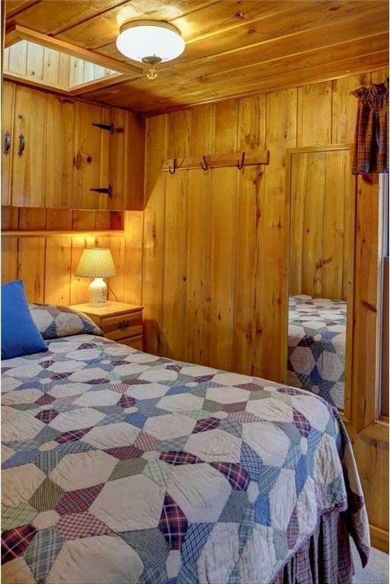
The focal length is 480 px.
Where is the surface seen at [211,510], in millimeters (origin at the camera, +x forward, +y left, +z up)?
(1284, -44, -587)

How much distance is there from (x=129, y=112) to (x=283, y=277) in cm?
165

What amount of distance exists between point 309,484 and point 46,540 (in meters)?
0.92

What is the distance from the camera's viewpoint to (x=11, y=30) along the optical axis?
1.99 meters

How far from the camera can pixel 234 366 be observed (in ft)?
10.0

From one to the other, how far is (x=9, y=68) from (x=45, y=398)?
77.2 inches

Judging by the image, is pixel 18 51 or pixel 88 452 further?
pixel 18 51

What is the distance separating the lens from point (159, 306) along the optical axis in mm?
3512

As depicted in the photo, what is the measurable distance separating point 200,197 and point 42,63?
4.12 ft

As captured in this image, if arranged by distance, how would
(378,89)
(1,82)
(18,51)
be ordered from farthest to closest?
(18,51)
(378,89)
(1,82)

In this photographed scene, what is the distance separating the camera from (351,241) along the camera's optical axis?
8.13 ft

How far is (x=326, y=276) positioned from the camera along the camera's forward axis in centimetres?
261

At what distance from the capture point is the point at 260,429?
1642 millimetres

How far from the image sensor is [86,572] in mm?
1023

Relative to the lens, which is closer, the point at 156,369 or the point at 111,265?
the point at 156,369

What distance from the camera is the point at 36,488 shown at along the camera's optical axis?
4.16ft

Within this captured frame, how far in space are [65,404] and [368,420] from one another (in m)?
1.53

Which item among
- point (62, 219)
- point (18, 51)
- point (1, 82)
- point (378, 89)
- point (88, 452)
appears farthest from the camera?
point (62, 219)

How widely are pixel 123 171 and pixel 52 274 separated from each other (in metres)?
0.88

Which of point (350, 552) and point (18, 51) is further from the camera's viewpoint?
point (18, 51)

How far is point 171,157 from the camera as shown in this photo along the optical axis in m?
3.35

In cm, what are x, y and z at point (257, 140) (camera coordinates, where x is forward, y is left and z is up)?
(288, -37, 91)

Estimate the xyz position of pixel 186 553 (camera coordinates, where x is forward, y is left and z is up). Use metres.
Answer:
(1.17, 0.02, -0.64)
